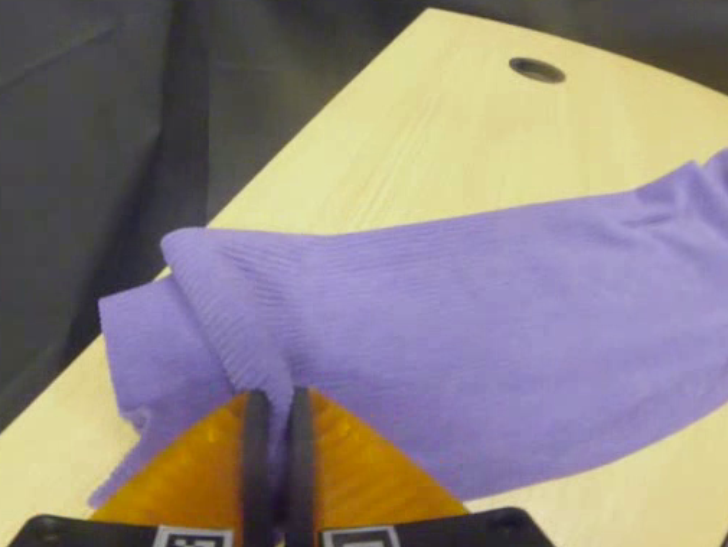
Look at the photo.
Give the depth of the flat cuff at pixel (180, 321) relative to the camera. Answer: Roughly 18.4 centimeters.
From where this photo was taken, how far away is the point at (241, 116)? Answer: Roughly 84.8 centimeters.
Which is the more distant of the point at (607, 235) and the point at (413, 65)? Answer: The point at (413, 65).
